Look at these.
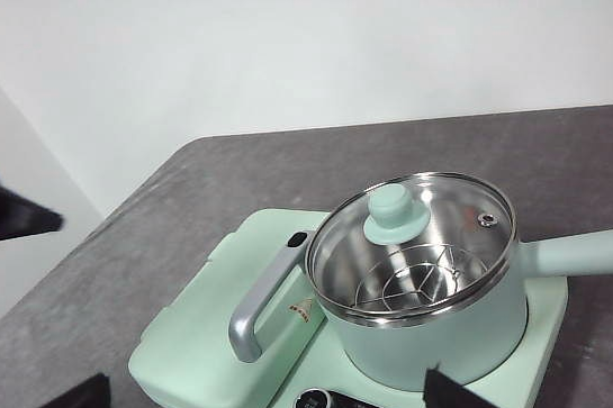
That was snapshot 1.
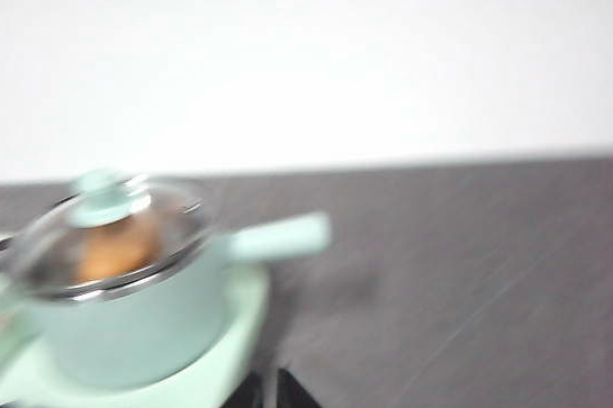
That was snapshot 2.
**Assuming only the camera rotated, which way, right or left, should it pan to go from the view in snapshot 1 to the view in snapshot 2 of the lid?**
right

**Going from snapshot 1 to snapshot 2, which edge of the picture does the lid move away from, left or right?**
right

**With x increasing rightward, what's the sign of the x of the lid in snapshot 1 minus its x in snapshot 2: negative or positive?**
positive

